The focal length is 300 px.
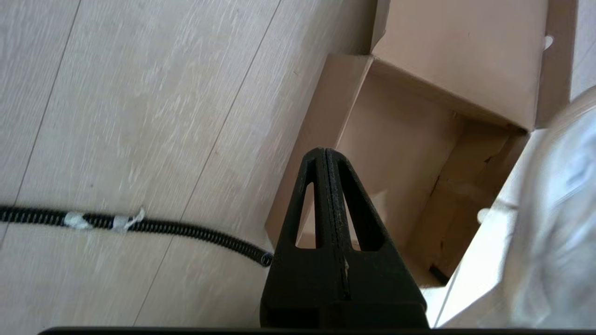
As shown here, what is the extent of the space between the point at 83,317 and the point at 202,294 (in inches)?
6.82

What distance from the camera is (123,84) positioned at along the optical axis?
0.39 metres

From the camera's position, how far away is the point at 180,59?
1.316ft

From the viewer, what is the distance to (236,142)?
458 mm

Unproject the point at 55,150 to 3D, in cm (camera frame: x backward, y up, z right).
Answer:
(-38.1, 2.6, -30.7)

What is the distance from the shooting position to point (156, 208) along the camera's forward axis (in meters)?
0.44

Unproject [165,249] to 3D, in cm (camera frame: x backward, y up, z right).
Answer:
(-46.6, -12.1, -20.4)

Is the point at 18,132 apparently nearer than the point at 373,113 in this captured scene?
Yes

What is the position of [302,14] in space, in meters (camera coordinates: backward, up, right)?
(-0.434, 0.227, 0.008)

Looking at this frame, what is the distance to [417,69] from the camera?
1.204 feet

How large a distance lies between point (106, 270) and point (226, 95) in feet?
1.03

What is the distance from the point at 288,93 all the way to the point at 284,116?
3.6 centimetres

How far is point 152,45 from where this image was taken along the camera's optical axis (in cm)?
38.6

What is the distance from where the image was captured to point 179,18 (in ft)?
1.27

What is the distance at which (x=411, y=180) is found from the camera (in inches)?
22.97

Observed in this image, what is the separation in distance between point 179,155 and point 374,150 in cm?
32.5

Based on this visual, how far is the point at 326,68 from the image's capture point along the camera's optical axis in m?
0.46

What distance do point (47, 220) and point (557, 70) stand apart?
2.503ft

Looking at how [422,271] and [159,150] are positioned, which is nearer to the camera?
[159,150]

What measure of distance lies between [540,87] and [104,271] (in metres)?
0.73
